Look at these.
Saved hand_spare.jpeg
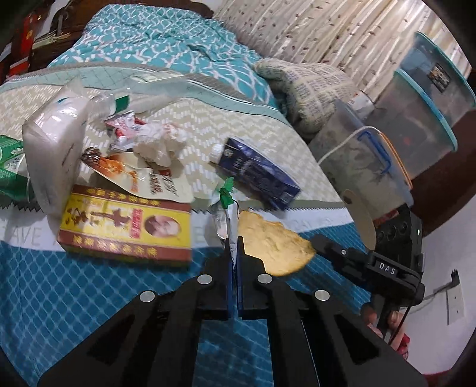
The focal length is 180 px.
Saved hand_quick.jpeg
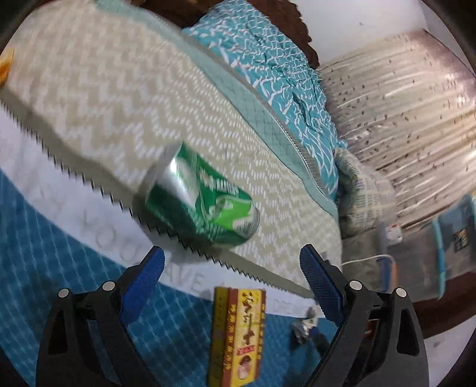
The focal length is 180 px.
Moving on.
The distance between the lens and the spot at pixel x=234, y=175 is 26.1 centimetres.
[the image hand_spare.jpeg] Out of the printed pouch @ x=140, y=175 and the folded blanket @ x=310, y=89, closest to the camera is the printed pouch.
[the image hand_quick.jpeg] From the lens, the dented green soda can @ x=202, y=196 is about 13.5 centimetres away.
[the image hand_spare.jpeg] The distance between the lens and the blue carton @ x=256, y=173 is 23.8 centimetres.
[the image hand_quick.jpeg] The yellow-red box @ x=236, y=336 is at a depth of 14.3 centimetres.
